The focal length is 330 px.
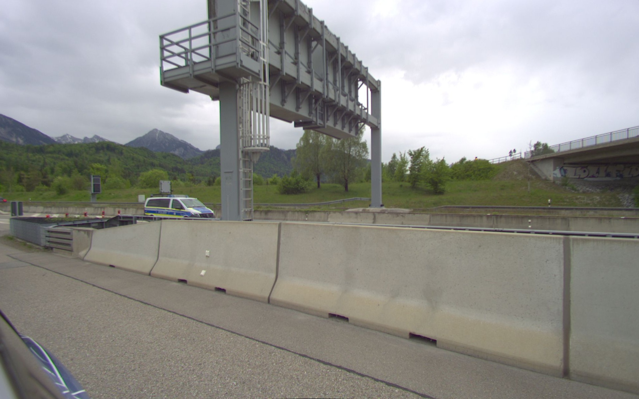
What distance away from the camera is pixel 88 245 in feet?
30.1

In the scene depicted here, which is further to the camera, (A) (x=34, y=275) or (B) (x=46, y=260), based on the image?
(B) (x=46, y=260)

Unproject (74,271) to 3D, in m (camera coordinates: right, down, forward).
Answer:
(-5.39, 1.61, 7.46)

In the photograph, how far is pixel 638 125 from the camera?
35753 mm

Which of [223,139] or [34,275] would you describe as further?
[223,139]

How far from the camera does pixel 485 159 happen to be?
61.7 metres

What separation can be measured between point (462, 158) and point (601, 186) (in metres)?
20.8

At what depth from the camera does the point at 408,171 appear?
5335cm

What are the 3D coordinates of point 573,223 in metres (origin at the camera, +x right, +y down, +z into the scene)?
(13.59, 1.28, 17.43)

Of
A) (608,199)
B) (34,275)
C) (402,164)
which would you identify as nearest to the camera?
(34,275)

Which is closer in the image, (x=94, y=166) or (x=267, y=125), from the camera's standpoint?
(x=267, y=125)

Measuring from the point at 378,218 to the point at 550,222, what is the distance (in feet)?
31.1

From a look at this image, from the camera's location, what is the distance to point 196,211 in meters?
20.3

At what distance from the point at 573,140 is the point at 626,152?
22.7 feet

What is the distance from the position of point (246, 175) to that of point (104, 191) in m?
79.0

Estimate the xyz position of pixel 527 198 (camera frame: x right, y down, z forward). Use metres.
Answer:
(25.87, 0.02, 40.45)

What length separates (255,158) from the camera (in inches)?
381

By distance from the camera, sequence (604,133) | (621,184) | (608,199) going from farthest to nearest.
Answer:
(621,184), (604,133), (608,199)

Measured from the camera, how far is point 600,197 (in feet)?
127

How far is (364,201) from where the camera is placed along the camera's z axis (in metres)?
43.9

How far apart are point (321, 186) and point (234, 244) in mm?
57940

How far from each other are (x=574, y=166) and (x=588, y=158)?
5.00m

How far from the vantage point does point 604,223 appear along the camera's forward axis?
663 inches
